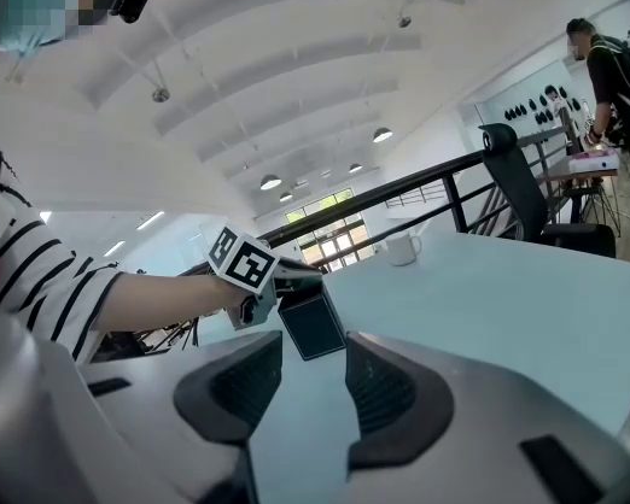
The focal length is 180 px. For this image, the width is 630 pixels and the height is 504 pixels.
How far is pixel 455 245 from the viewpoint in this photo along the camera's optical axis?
0.539 meters

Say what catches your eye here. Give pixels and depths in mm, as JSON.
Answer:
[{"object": "black pen holder", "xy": [310, 322], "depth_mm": 314}]

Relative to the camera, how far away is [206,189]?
4.398 metres

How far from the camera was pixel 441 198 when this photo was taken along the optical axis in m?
4.886

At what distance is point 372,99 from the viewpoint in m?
4.255

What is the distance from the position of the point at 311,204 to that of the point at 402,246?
7914mm

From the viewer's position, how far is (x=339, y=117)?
4.713 metres

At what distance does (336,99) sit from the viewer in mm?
3925

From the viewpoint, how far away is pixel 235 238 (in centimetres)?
23.4

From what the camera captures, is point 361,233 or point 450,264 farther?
point 361,233

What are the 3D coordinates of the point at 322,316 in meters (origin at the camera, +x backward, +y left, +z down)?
(-0.313, -0.014, 0.113)

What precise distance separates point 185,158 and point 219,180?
1572mm

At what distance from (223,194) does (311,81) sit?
412.9 cm

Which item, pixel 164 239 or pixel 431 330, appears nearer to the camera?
pixel 431 330

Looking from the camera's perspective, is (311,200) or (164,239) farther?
(311,200)

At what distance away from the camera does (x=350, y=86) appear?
11.633 ft

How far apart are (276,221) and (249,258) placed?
810.6cm

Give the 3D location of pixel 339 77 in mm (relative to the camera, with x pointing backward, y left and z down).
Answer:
(-3148, -595, -3990)
